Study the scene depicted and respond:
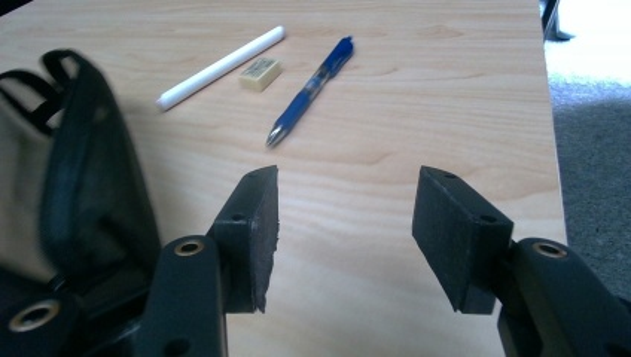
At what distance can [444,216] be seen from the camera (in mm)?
84

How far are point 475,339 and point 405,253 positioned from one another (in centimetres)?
4.6

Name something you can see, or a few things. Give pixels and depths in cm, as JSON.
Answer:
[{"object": "small eraser", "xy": [261, 72], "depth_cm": 27.2}, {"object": "blue pen", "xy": [313, 88], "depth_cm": 25.2}, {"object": "white stick", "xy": [222, 67], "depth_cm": 29.8}]

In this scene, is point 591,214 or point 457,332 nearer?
point 457,332

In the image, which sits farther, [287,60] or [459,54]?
[287,60]

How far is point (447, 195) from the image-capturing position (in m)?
0.08

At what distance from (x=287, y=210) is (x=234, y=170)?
0.176ft

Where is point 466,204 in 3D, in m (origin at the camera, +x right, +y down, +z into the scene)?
(0.036, 0.006, 0.077)

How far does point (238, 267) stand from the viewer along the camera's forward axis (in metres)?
0.07

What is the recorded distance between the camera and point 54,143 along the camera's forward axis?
0.464 ft

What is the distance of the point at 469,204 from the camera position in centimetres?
7.7

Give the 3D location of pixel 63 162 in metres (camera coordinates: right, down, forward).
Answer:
(-0.107, -0.006, 0.137)

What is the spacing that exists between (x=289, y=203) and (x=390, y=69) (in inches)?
5.94

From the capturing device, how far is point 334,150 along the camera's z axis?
21.6 cm

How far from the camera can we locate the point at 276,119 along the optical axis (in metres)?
0.25

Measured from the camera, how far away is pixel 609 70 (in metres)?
1.14

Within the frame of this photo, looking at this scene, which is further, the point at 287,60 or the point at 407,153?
the point at 287,60

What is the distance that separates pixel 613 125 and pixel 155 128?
127.4 cm
